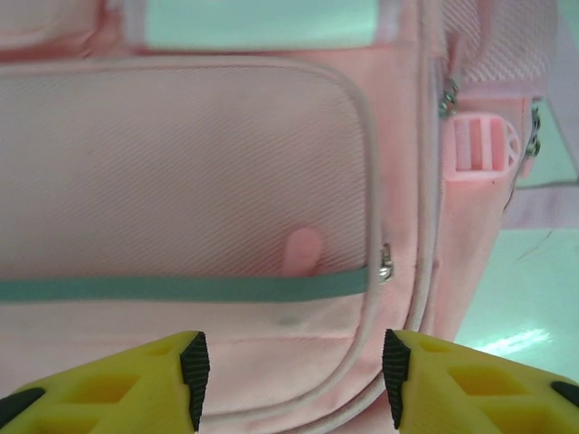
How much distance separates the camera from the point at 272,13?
0.486 ft

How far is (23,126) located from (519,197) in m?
0.268

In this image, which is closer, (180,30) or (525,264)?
(180,30)

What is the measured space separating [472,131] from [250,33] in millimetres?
111

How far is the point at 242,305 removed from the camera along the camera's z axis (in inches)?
5.37

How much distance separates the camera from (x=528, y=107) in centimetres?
18.3

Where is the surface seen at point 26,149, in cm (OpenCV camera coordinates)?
(-11.1, -2.8, 14.8)

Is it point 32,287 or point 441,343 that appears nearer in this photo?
point 441,343

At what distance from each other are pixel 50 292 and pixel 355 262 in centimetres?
12.2

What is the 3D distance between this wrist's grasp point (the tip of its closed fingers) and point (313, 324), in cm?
4.6

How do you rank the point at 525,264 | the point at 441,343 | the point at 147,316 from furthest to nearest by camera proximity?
the point at 525,264
the point at 147,316
the point at 441,343

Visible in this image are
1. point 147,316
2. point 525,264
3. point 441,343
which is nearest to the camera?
point 441,343

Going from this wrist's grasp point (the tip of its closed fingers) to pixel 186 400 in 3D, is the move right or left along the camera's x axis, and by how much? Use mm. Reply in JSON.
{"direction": "left", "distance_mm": 24}

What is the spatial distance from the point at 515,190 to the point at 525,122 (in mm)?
53

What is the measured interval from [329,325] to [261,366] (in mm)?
33

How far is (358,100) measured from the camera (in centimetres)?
14.2

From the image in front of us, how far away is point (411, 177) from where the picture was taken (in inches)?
6.22

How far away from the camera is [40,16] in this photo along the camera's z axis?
153 mm

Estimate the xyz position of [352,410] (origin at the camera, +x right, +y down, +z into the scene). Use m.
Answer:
(0.027, 0.085, 0.156)

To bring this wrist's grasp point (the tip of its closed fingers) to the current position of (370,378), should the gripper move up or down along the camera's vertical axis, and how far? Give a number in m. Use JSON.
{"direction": "down", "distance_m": 0.035}

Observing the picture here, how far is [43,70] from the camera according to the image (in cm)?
15.0

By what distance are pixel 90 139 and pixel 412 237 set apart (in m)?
0.143

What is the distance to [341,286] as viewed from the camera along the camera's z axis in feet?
0.449

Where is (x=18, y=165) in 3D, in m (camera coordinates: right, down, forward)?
(-0.114, -0.022, 0.147)

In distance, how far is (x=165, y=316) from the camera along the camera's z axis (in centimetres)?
13.8

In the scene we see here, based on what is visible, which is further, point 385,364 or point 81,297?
point 81,297

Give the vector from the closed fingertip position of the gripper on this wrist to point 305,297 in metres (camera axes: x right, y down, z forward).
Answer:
(0.004, -0.004, 0.042)
